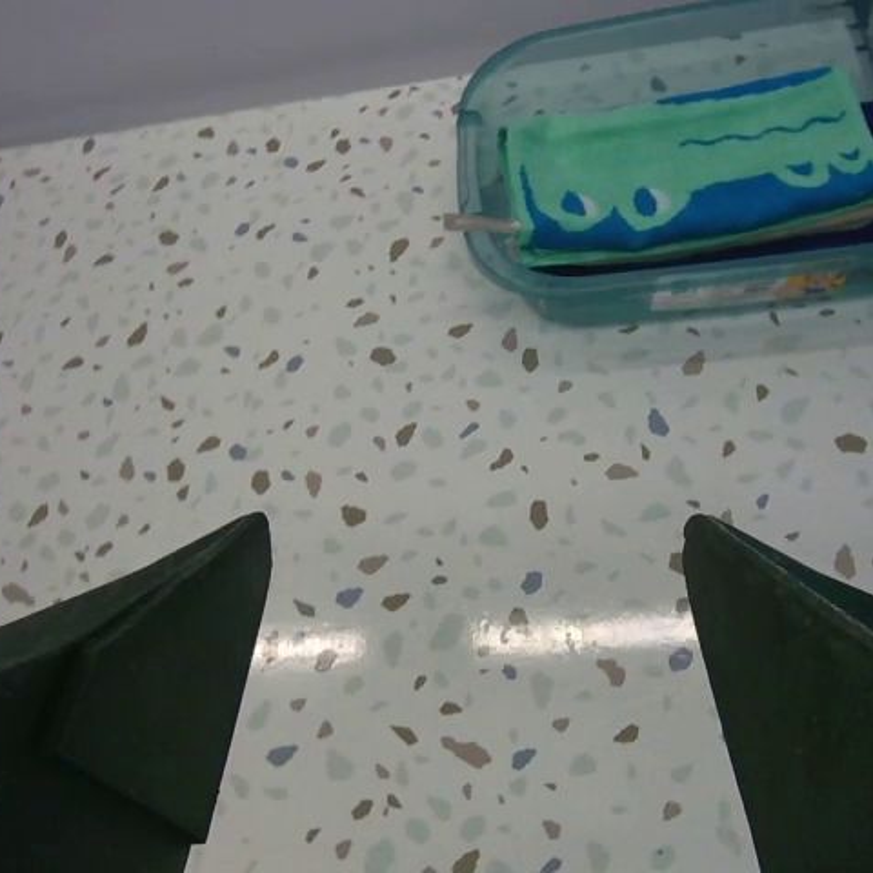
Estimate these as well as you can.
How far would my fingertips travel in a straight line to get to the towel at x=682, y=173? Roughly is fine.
44 centimeters
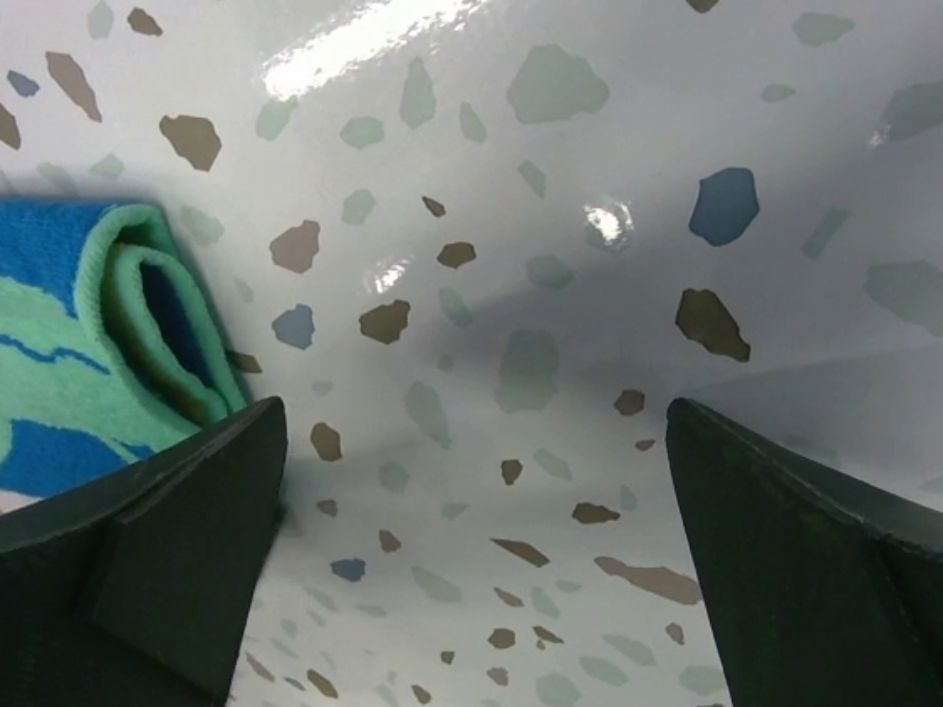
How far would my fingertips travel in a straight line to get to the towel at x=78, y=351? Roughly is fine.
15 centimeters
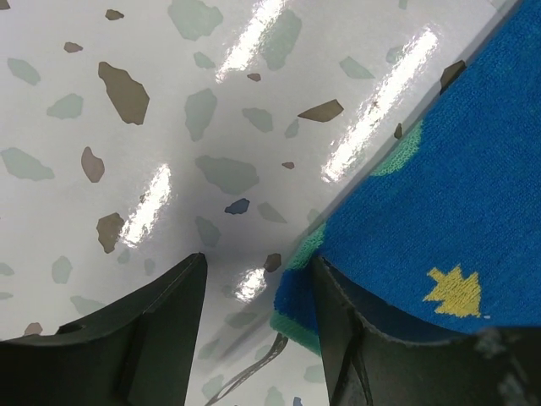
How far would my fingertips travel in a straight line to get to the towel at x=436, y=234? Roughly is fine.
8 centimeters
